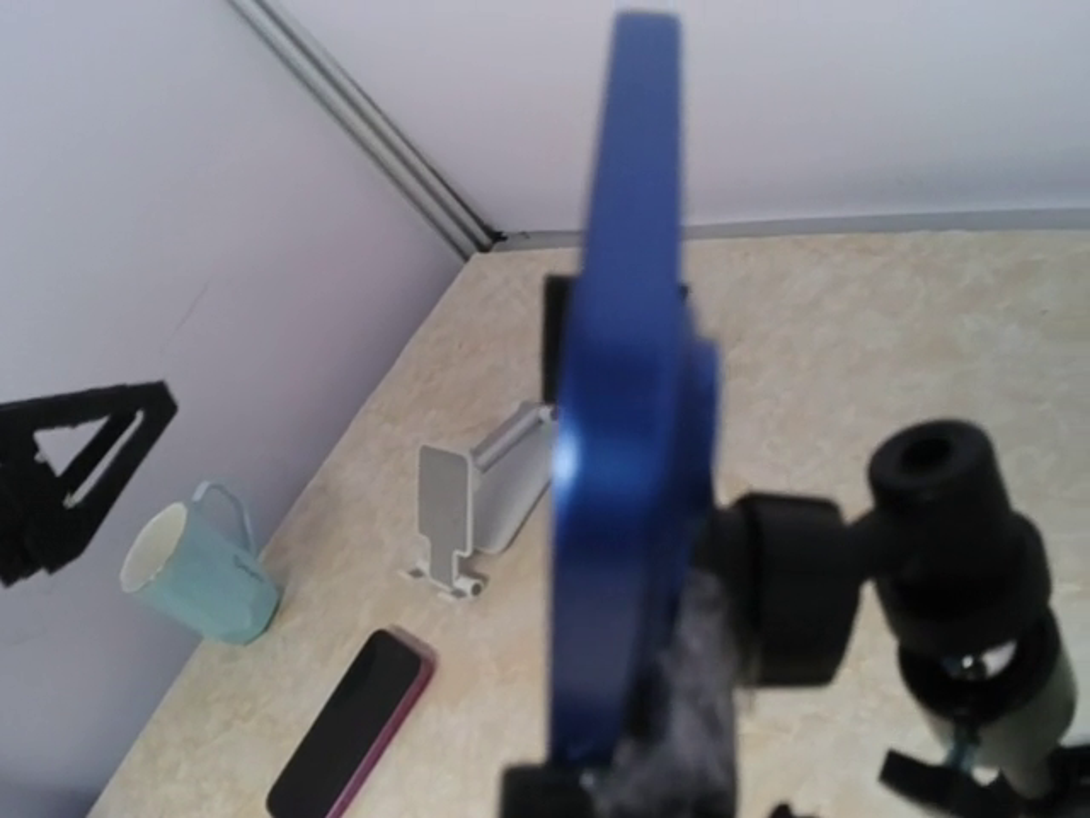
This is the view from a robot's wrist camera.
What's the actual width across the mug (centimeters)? approximately 12.3 centimetres
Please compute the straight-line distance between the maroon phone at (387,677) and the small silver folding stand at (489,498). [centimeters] approximately 14.3 centimetres
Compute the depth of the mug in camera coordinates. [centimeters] approximately 63.0 centimetres
